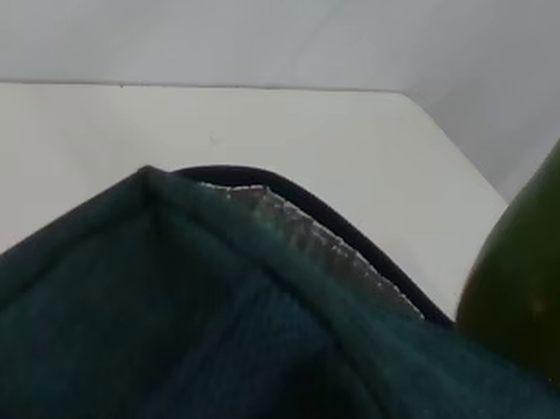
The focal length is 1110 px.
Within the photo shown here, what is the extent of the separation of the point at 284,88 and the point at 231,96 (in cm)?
7.3

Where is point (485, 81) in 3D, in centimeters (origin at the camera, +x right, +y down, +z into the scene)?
(19.7, -12.3, 106.4)

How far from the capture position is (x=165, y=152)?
628mm

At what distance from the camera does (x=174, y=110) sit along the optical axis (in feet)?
2.192

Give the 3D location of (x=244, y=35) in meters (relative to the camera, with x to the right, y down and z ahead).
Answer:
(-0.022, -0.108, 0.687)

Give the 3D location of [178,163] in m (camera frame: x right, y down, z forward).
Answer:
(-0.058, -0.026, 0.629)

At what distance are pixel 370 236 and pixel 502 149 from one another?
0.605 meters

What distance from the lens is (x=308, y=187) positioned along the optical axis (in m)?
0.713

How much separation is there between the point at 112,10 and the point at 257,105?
0.624ft

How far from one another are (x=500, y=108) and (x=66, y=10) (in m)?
0.702

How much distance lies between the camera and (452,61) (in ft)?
3.148

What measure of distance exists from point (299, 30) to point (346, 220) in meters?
0.134

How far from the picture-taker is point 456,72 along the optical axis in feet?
3.256

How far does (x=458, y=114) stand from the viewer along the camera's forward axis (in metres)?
1.096

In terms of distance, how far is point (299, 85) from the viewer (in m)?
0.804

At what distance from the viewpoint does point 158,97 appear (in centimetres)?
66.6

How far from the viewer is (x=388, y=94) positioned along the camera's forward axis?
3.050 feet
